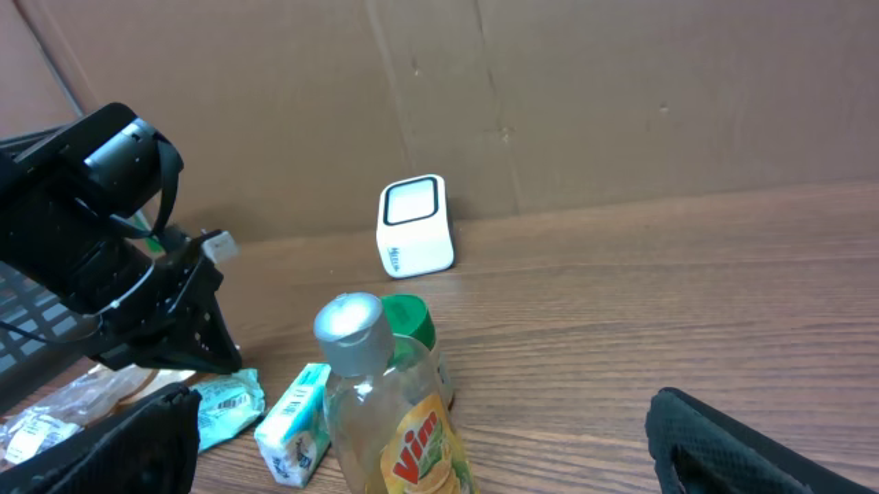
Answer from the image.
(1) Right or left: which way to slide the gripper toward the scanner?
Solution: left
(2) L/R offset to the bottle from the tips?
Solution: 0.8 inches to the left
(3) How far does the scanner lie from the point of view of this shot?
Solution: about 21.0 inches
(4) Looking at this wrist-camera photo, should the end effector go up or down to be pointed right at the bottle?
Solution: down
